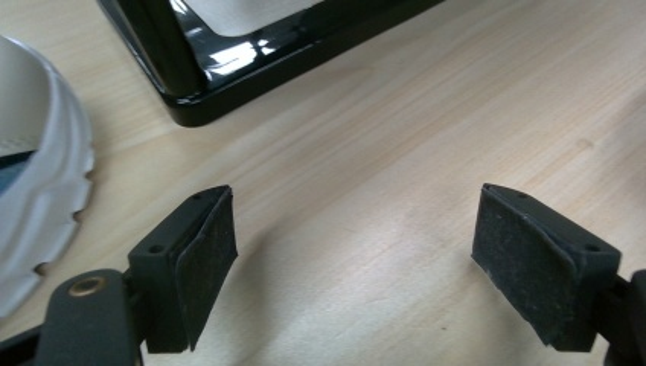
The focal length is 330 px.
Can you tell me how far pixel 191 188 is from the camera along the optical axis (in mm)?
127

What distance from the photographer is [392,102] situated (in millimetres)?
146

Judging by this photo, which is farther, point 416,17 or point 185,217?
point 416,17

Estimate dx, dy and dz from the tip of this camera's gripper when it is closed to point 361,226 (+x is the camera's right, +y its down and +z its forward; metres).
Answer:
(0.004, 0.008, 0.002)

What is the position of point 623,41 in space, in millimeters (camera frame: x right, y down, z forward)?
(146, -69, 160)

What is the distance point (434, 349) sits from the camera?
3.71 inches

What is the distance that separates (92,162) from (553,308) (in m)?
0.151

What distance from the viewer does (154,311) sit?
62mm

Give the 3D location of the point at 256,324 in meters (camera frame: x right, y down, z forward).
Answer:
(-0.020, 0.043, 0.100)

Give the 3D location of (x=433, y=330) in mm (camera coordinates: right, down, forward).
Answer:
(32, 43, 97)

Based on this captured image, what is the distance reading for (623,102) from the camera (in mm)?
139

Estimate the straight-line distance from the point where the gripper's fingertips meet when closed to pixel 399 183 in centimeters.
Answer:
2.3

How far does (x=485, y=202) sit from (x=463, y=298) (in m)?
0.034

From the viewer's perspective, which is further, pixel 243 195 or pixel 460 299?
pixel 243 195

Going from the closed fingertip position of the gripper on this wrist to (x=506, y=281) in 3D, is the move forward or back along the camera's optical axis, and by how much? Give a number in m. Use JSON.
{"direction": "back", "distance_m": 0.035}

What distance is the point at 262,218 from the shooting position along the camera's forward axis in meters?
0.119

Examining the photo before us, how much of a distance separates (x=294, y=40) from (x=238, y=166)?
67mm

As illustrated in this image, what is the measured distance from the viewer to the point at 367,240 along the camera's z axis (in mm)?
113

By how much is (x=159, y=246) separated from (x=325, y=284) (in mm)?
57

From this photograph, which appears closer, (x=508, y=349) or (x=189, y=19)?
(x=508, y=349)

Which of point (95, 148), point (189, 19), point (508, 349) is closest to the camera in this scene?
point (508, 349)

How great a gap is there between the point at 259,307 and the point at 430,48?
0.468 ft

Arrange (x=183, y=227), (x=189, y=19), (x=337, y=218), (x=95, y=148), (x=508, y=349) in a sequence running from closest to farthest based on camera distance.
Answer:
(x=183, y=227), (x=508, y=349), (x=337, y=218), (x=95, y=148), (x=189, y=19)

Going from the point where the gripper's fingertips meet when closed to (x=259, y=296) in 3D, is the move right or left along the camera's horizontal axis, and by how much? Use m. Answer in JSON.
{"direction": "left", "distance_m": 0.030}

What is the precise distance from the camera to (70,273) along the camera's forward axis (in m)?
0.111

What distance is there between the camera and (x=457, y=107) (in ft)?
0.468

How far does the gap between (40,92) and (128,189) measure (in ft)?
0.142
